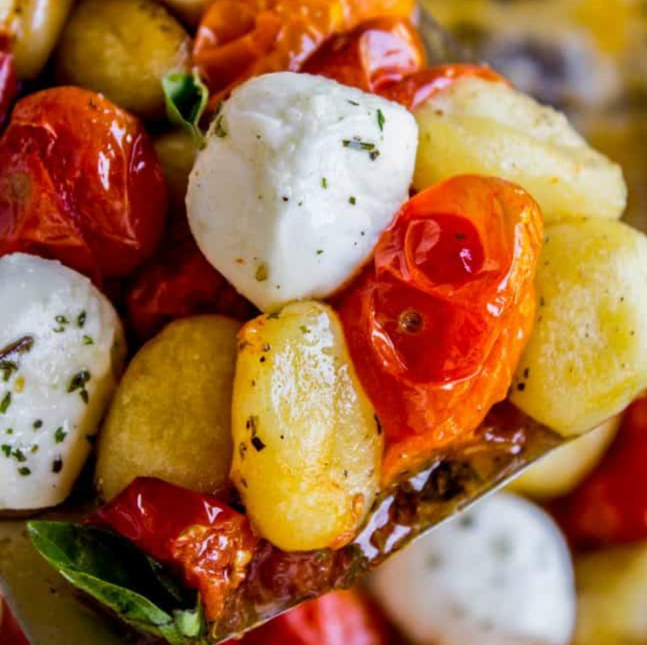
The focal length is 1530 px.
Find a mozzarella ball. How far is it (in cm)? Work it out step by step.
Position in the image: (299, 184)
Endpoints: (224, 275), (372, 95)
Span in pixels = √((372 − 224)² + (275 − 95)²) = 233 px
Actual span ≈ 2.4 cm
Depth = focal length × actual span ÷ span in pixels = 1530 × 2.4 ÷ 233 = 15.8 cm
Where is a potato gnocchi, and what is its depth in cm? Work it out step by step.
Position in the image: (516, 149)
Endpoints: (417, 109), (624, 194)
Span in pixels = √((624 − 417)² + (194 − 109)²) = 224 px
Actual span ≈ 2.5 cm
Depth = focal length × actual span ÷ span in pixels = 1530 × 2.5 ÷ 224 = 17.1 cm
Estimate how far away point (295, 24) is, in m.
0.172
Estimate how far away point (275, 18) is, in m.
0.172
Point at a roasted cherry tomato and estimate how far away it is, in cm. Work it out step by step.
Position in the image: (445, 313)
Endpoints: (387, 481), (487, 178)
Span in pixels = √((487 − 387)² + (481 − 178)²) = 319 px
Actual span ≈ 3.2 cm
Depth = focal length × actual span ÷ span in pixels = 1530 × 3.2 ÷ 319 = 15.3 cm
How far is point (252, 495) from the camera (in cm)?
15.4
